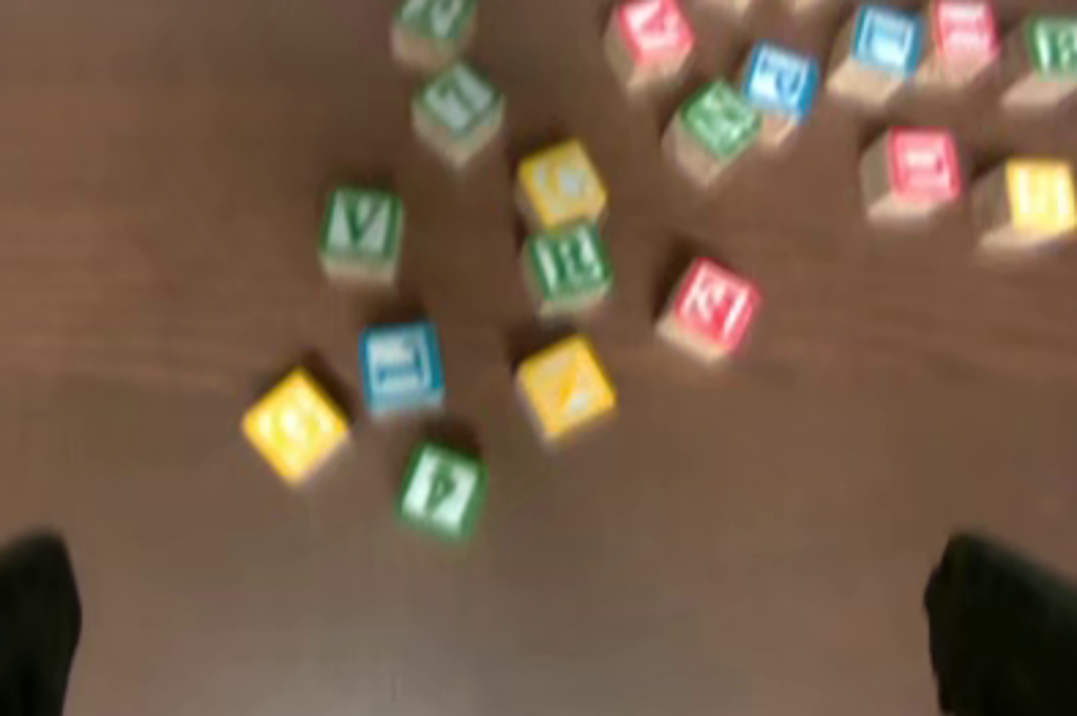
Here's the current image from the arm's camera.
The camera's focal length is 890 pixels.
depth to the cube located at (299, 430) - 34.6 cm
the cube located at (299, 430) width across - 3.3 cm
